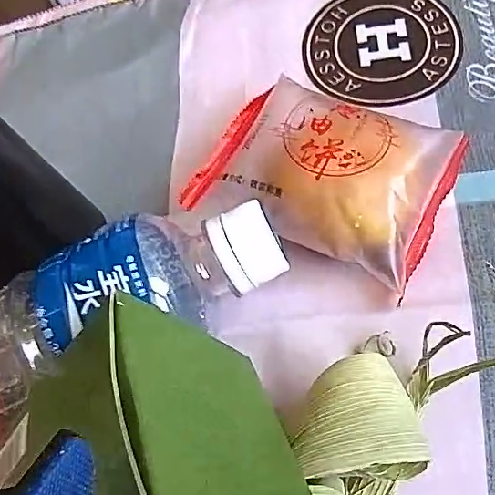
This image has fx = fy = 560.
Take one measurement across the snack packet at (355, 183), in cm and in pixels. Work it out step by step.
Physical size ≈ 9.6 cm
Endpoints: (225, 132), (434, 214)
Size in the image = sqrt((434 - 225)^2 + (214 - 132)^2) = 225 px
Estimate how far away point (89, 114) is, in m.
0.30
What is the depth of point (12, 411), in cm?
18.7
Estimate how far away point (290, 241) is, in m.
0.23
